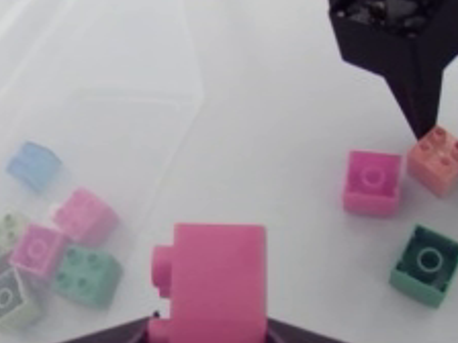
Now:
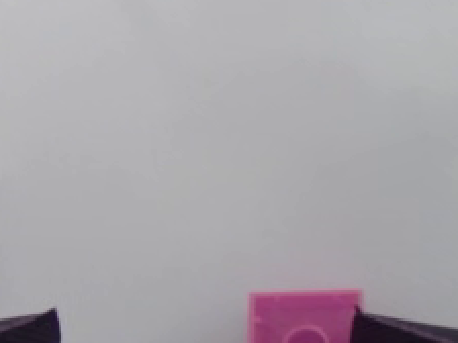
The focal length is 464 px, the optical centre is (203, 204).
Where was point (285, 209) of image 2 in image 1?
[367, 134]
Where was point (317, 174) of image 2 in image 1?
[385, 122]
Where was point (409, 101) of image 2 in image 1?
hidden
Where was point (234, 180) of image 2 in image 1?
[343, 118]
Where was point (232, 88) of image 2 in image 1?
[347, 79]
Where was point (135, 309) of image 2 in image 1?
[282, 168]
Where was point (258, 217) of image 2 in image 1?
[353, 135]
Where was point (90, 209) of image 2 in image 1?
[262, 121]
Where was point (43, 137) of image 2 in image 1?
[235, 85]
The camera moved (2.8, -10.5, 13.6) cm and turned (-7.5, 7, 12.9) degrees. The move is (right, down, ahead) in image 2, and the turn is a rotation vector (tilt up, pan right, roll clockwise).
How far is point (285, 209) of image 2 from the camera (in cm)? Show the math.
In image 1: (367, 134)
Lens distortion: too large to triangulate
Depth by eye: about 15.5 cm
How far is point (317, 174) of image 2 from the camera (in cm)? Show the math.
In image 1: (385, 122)
Lens distortion: too large to triangulate
Depth by eye: about 15.6 cm
